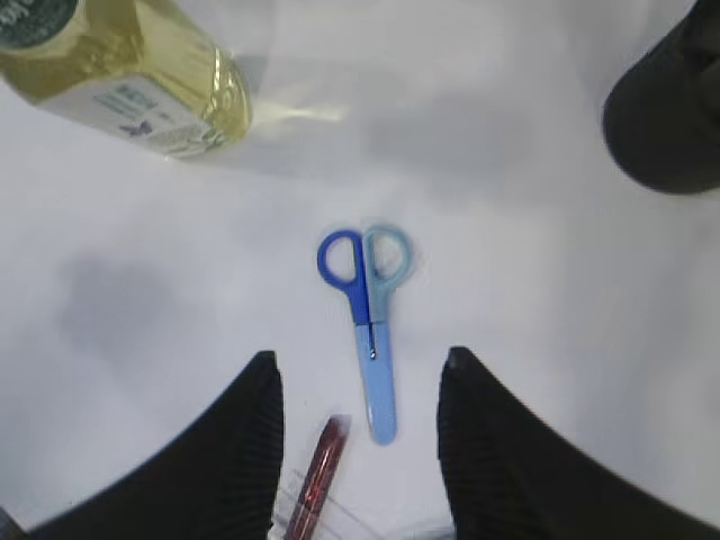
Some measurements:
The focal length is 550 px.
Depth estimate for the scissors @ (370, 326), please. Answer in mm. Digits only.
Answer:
309
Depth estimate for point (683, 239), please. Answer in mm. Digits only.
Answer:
294
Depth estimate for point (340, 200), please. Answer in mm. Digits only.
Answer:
320
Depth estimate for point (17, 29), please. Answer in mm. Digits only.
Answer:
180
